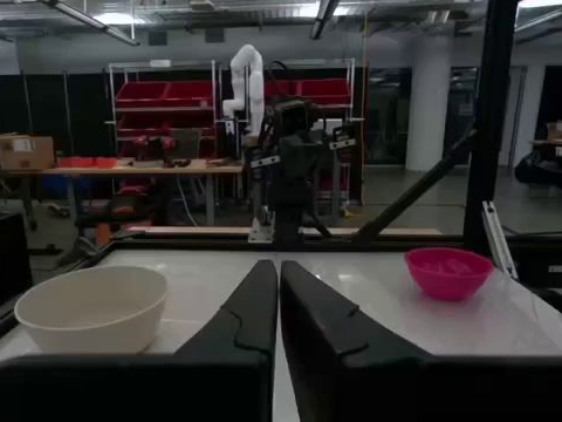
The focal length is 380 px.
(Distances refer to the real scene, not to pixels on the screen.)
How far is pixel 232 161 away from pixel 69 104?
2.099m

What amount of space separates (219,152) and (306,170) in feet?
9.839

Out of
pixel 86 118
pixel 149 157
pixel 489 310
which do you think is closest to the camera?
pixel 489 310

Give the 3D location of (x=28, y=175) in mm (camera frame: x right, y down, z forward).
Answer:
(-1989, -281, 2820)

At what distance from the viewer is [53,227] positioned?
139.02 inches

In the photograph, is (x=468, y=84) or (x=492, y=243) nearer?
(x=492, y=243)

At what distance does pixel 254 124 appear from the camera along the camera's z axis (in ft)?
8.467

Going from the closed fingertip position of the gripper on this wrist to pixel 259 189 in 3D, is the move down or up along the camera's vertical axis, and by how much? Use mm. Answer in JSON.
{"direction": "up", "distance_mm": 64}

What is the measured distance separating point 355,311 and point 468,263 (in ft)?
2.036

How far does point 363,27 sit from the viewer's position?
4.630m

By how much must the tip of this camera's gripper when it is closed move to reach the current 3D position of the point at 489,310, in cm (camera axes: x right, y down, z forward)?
(28.3, 11.5, 42.7)

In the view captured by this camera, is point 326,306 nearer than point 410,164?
Yes

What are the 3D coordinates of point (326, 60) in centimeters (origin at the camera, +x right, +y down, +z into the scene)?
(50.8, -173.3, 443.2)

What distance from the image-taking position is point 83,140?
3880 millimetres

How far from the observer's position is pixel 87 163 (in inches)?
116.92

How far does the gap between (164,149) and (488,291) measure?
2842 millimetres

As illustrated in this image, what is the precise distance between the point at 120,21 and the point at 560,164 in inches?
182.16

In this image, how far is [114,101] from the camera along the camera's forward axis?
3.756 meters

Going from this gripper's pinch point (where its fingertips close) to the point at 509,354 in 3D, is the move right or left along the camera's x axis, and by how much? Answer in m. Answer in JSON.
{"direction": "right", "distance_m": 0.251}

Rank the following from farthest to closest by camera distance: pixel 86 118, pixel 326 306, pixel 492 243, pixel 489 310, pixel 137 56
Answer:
1. pixel 137 56
2. pixel 86 118
3. pixel 492 243
4. pixel 489 310
5. pixel 326 306

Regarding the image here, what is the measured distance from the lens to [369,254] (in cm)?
74.8

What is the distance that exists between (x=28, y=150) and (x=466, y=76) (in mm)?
4792

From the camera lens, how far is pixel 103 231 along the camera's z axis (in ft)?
8.657

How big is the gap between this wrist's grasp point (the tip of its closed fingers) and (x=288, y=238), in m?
0.654

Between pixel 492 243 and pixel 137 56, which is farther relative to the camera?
pixel 137 56

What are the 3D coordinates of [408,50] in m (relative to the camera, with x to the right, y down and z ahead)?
(1.508, -1.914, 4.672)

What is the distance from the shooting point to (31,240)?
3217 millimetres
